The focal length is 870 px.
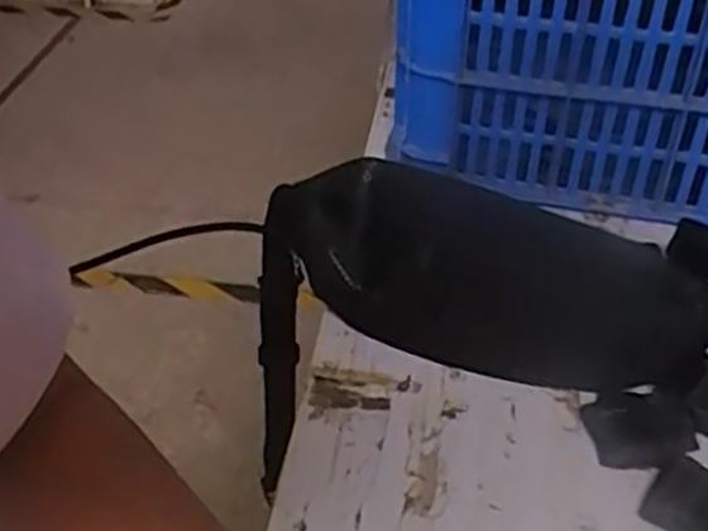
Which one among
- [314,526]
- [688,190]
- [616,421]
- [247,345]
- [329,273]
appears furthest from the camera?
[247,345]

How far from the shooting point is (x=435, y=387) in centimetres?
54.2

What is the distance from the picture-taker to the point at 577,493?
1.574ft

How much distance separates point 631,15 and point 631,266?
0.592 ft

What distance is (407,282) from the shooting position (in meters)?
0.566

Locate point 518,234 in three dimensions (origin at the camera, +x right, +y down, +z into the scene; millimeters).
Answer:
(107, -20, 565)

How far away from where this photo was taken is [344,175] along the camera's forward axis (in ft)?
1.872

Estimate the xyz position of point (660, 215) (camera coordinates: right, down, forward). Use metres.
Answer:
(0.238, -0.039, 0.679)

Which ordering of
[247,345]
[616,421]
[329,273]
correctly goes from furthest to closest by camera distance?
[247,345] → [329,273] → [616,421]

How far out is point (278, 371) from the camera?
663mm

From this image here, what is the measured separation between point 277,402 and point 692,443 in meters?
0.303

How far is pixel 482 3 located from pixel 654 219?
8.50 inches

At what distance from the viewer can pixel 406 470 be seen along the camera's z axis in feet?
1.617

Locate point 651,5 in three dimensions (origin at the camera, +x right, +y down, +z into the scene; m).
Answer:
(0.204, -0.178, 0.598)

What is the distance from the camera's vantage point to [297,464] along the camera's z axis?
1.619 feet

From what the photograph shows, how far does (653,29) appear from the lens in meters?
0.604

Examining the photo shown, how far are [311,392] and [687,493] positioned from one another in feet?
0.725

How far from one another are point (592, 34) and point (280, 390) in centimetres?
34.8

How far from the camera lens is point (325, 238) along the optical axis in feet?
1.888

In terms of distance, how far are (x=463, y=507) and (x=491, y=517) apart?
1.6cm

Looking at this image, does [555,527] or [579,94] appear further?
[579,94]

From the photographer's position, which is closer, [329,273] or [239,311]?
[329,273]
